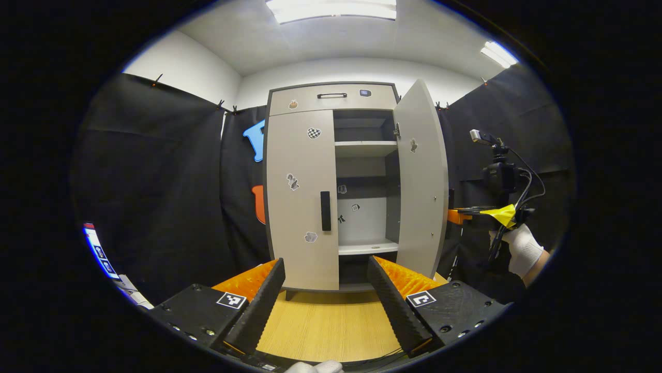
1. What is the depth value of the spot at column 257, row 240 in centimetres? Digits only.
102.8
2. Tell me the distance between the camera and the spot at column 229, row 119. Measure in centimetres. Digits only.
101.2
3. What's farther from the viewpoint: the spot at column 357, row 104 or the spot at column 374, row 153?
spot at column 374, row 153
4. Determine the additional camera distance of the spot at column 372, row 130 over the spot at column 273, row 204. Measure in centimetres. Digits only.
25.2
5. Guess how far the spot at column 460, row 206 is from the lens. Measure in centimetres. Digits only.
86.9
